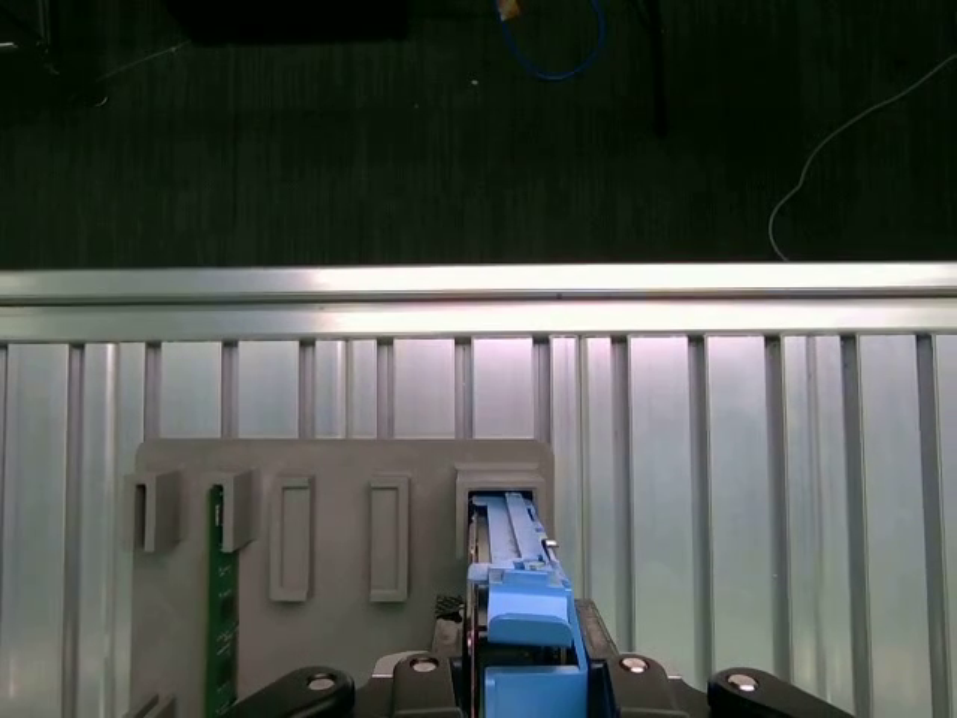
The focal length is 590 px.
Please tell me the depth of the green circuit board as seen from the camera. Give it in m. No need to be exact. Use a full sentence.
The distance from the camera to the green circuit board is 0.27 m.
